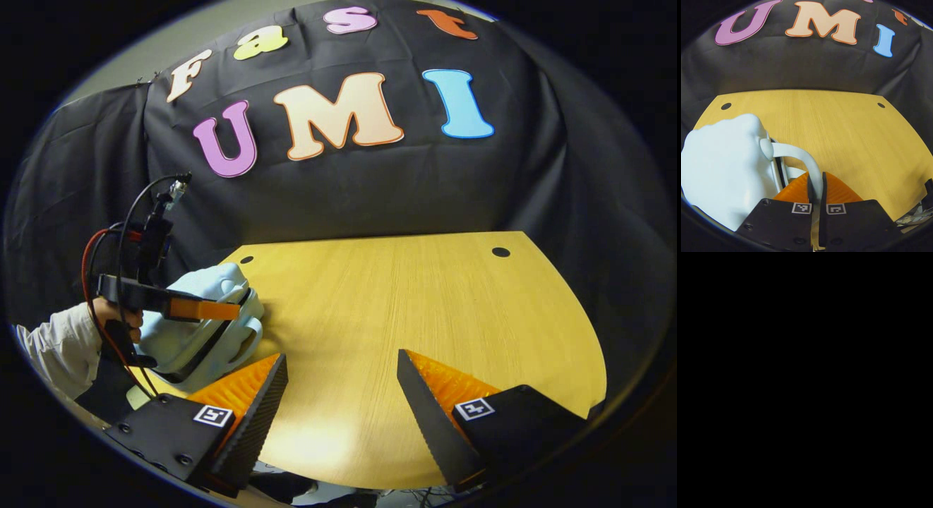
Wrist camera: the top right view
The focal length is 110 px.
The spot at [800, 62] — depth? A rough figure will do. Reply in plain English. The distance between the lens and the spot at [800, 62] is 17 inches.
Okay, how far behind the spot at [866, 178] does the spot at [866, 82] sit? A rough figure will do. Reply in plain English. In this image, the spot at [866, 82] is behind the spot at [866, 178] by roughly 12 inches.
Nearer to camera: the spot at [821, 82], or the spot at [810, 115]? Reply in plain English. Comparing the spot at [821, 82] with the spot at [810, 115], the nearer to the camera is the spot at [810, 115].
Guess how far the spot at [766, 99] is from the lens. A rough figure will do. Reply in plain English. The camera depth at the spot at [766, 99] is 19 inches.
